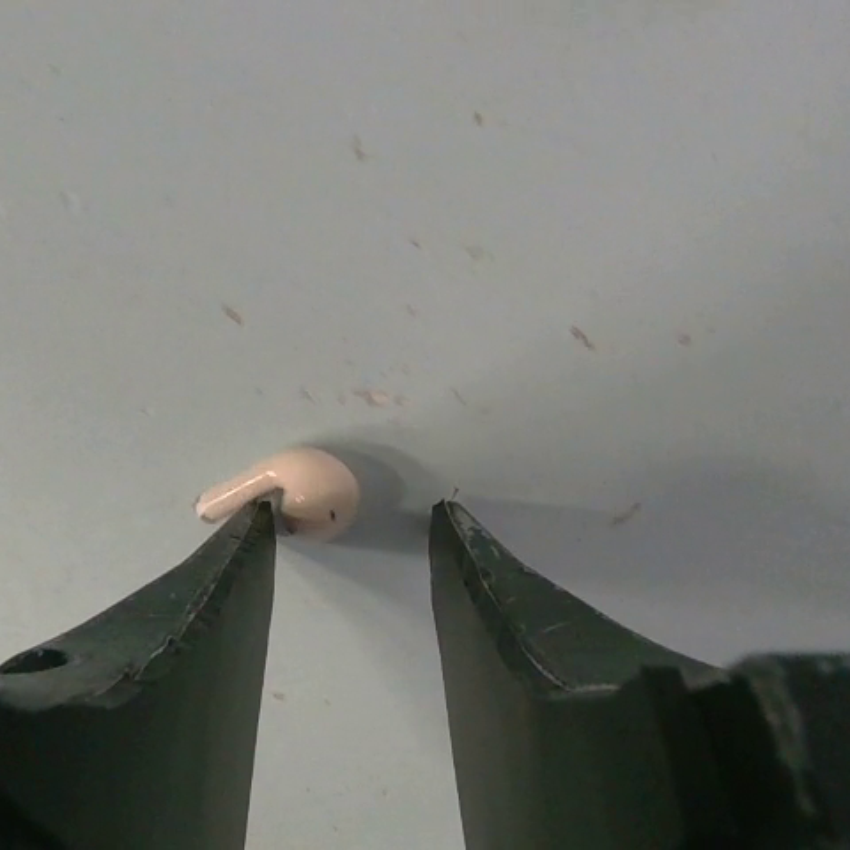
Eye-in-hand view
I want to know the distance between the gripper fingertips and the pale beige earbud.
About 12 millimetres
